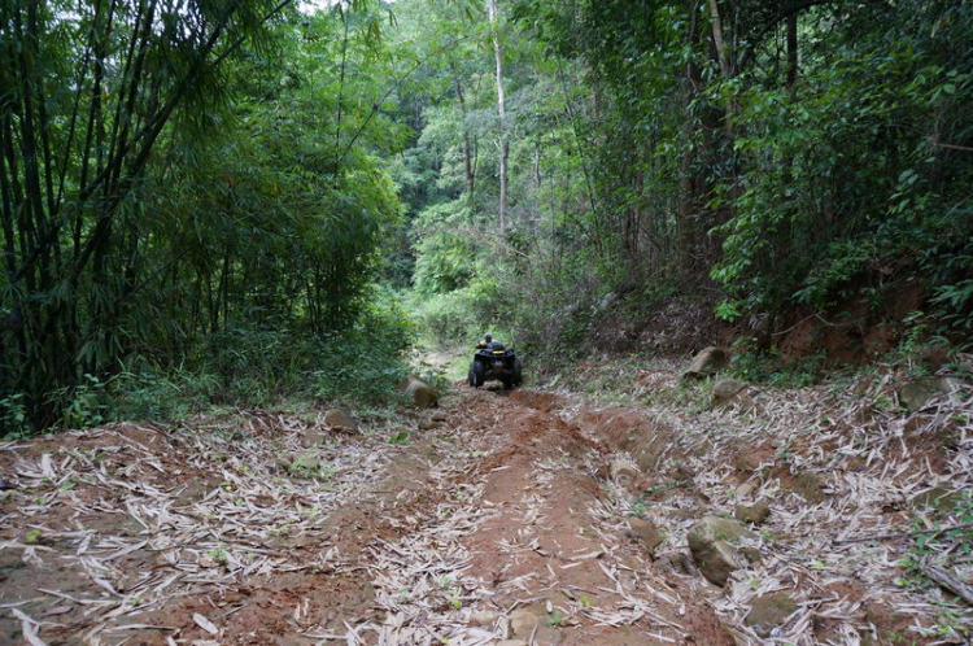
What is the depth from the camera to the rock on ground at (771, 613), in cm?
218.4
